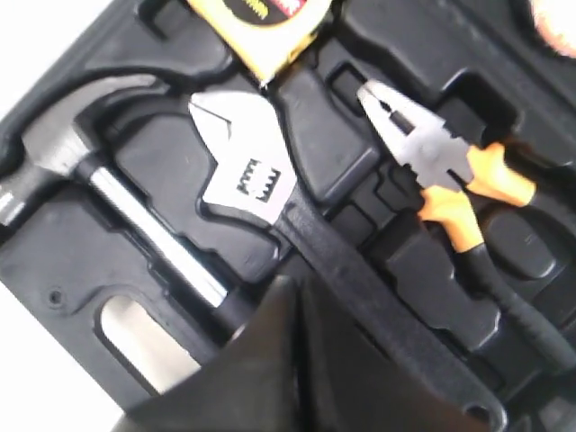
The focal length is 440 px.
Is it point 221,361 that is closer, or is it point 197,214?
point 221,361

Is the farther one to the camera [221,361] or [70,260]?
[70,260]

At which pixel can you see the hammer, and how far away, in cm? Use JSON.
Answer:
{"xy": [63, 145], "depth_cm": 20.0}

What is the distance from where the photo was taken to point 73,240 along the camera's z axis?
0.197 meters

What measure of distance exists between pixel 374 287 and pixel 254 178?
0.069m

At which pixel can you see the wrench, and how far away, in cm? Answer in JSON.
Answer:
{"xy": [247, 180], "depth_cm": 19.4}

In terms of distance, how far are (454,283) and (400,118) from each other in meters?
0.075

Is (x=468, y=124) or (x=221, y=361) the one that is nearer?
(x=221, y=361)

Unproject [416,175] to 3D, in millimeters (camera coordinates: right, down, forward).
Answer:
(57, -10, 197)

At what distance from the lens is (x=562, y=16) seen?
17.7cm

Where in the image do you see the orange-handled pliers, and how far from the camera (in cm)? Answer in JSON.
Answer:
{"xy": [450, 172], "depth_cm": 19.6}

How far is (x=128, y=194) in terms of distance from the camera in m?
0.200

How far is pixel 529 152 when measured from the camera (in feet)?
0.604

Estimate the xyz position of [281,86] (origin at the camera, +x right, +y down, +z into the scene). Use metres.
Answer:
(-0.003, -0.049, 0.195)

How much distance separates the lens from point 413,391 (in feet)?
0.217

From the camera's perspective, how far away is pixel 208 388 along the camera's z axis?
0.210ft

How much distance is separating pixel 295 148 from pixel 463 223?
79 millimetres

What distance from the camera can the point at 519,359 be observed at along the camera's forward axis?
0.198m

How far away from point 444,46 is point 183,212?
0.132 meters

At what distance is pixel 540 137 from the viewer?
0.181 meters
